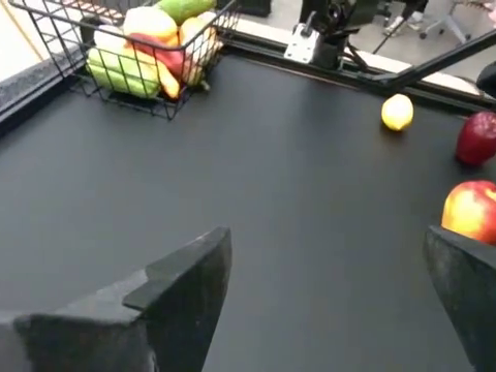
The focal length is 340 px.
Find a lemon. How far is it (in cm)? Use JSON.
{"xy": [396, 107], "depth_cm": 55.7}
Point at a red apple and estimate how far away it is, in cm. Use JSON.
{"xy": [484, 137], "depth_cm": 50.6}
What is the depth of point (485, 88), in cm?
37.2
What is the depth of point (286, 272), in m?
0.35
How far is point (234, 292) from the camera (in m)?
0.33
